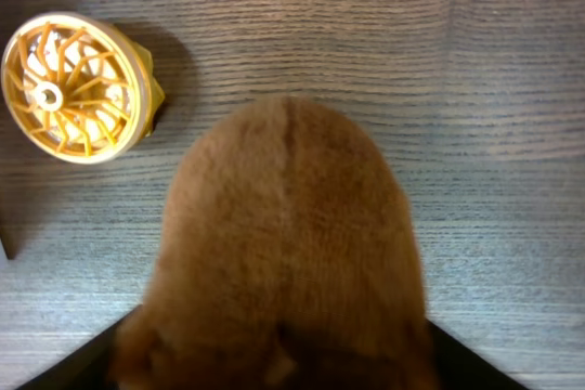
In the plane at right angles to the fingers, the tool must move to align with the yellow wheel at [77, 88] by sixty-nine millimetres to the left and fifty-four millimetres up.
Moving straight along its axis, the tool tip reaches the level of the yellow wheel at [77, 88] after fifty-one millimetres.
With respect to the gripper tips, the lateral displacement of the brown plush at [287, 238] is two millimetres to the right.
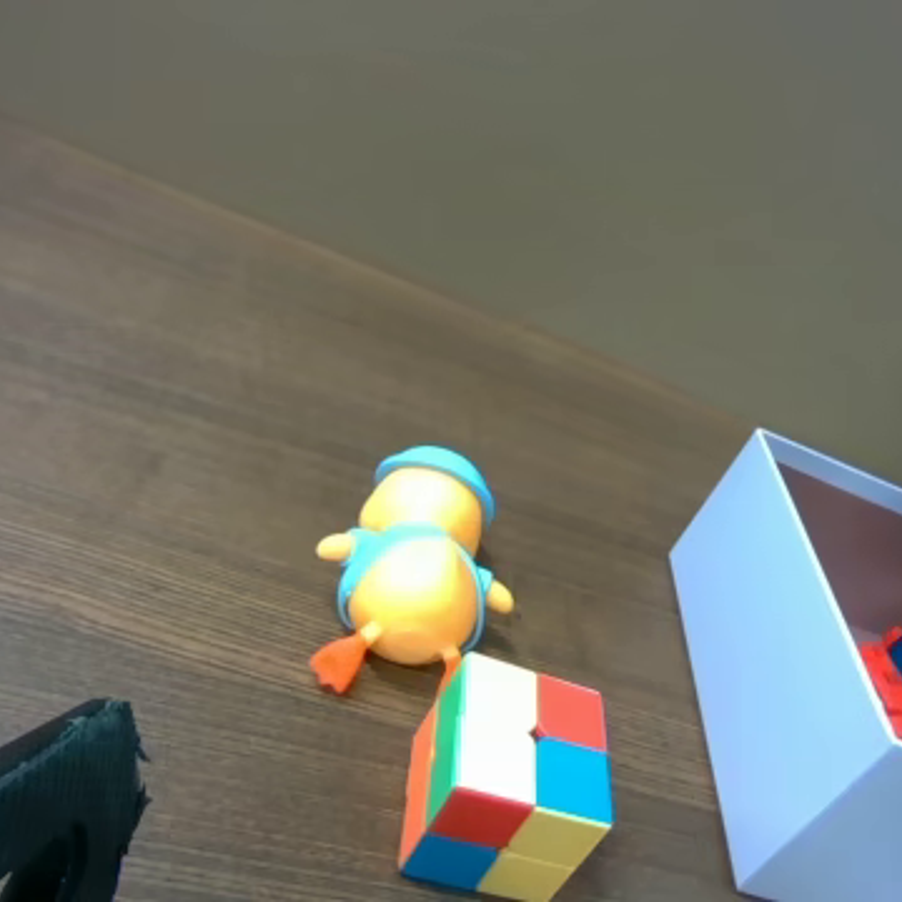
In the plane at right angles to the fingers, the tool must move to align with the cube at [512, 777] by five millimetres to the left and one hundred twelve millimetres down.
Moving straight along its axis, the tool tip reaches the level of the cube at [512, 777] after ninety-six millimetres.
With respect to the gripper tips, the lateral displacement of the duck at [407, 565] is forty-five millimetres to the left.
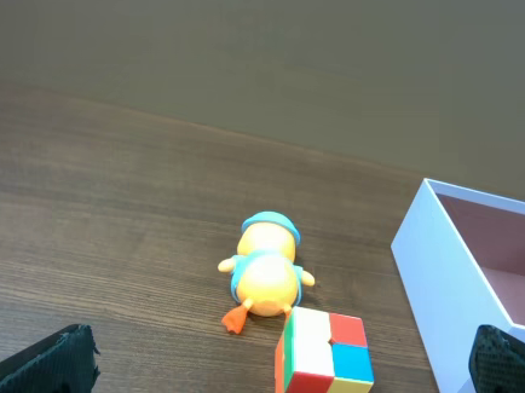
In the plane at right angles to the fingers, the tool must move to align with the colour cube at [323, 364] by twenty-three millimetres to the right and one hundred thirteen millimetres down.
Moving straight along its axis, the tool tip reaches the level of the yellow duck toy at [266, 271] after one hundred seventy-four millimetres.
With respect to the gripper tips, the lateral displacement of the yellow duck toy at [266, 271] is fourteen millimetres to the left.
